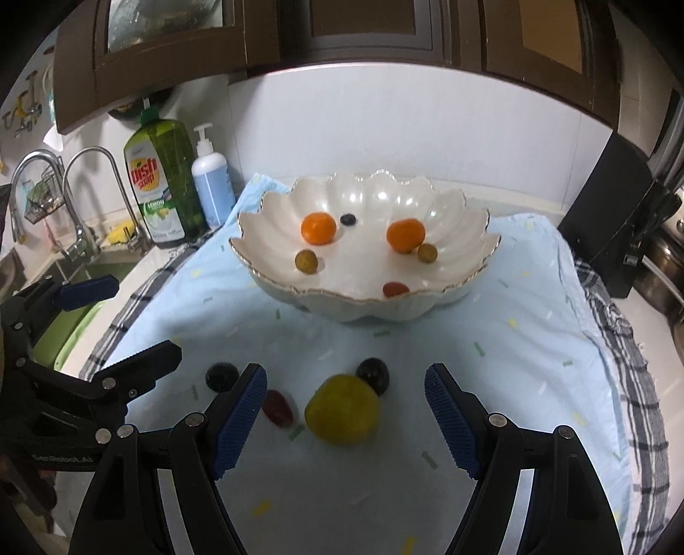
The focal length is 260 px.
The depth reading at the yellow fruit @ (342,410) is 14.2 cm.
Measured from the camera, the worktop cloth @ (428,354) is 21.0 cm away.
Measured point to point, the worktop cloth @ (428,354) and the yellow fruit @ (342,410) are 9.9 cm apart.
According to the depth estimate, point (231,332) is 23.6 cm from the camera.
